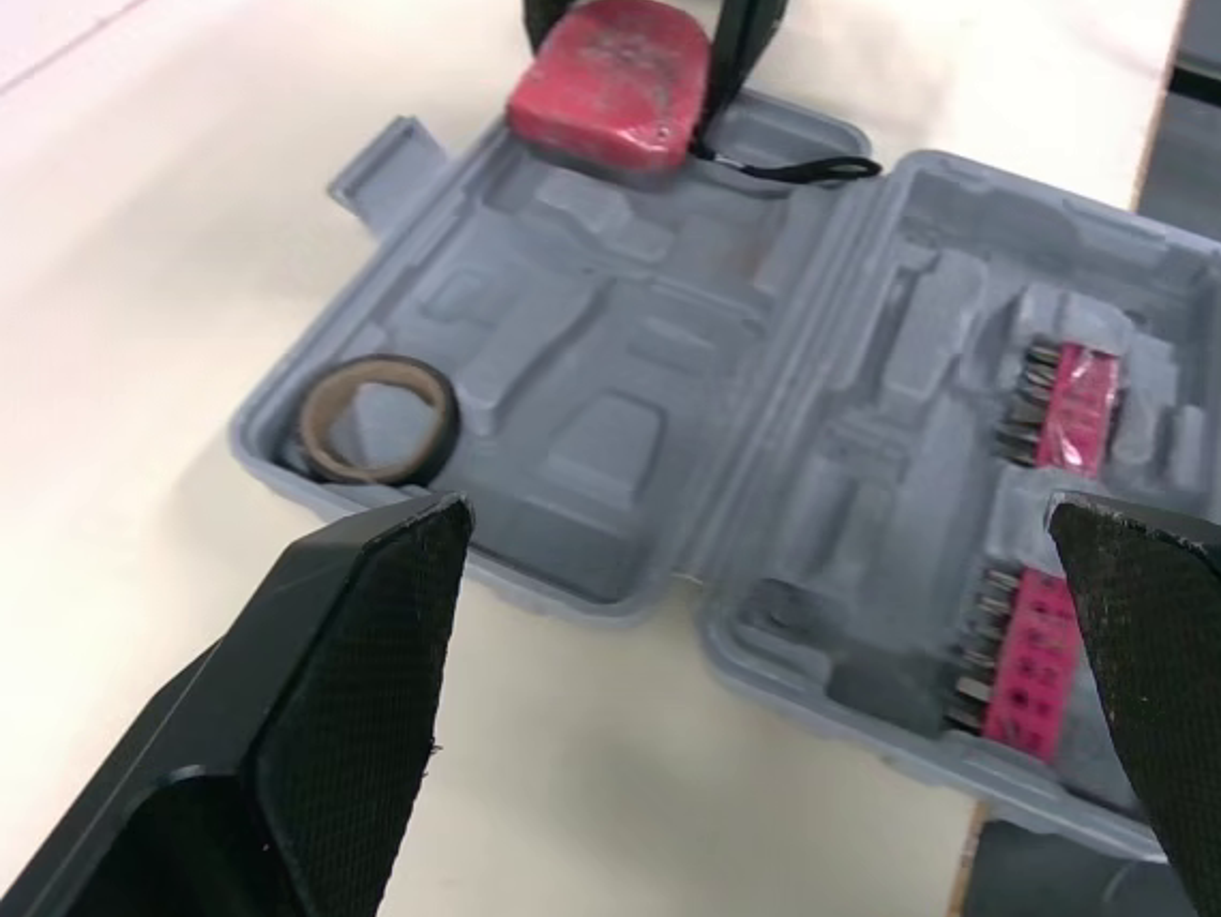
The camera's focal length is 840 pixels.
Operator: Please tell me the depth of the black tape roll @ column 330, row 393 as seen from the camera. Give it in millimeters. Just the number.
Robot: 229
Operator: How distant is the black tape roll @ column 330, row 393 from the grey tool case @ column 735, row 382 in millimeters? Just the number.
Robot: 112
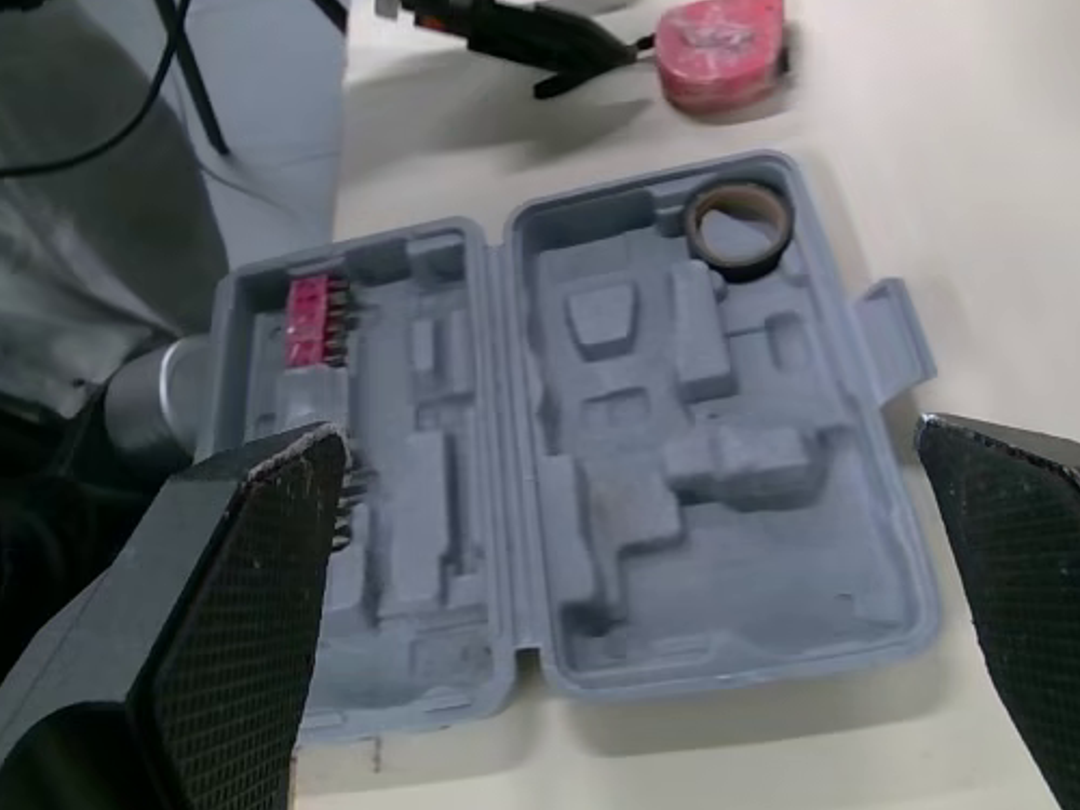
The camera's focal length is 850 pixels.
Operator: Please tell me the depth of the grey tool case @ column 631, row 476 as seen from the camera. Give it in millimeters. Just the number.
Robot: 296
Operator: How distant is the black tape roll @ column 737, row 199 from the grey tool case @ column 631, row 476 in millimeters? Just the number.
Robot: 124
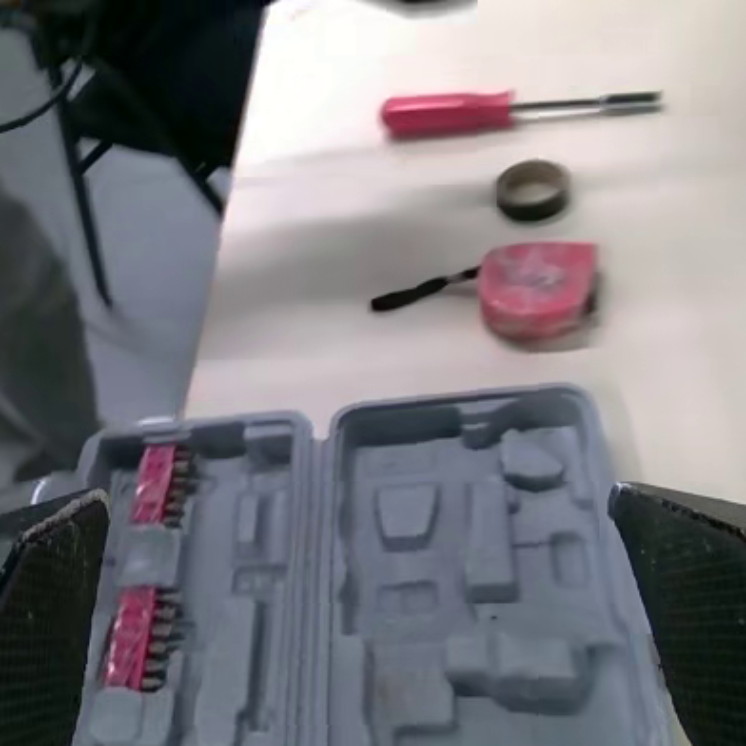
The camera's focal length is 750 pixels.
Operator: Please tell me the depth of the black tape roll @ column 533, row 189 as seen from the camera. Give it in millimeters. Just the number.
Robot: 443
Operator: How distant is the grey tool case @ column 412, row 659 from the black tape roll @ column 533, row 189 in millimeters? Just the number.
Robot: 297
